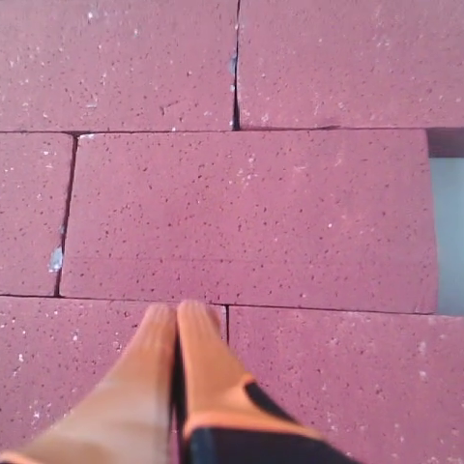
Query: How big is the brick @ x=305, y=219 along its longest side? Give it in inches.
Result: close to 9.3 in
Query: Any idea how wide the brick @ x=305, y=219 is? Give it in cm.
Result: 11.7 cm or so.
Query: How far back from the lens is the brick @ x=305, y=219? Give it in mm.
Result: Maybe 309 mm.
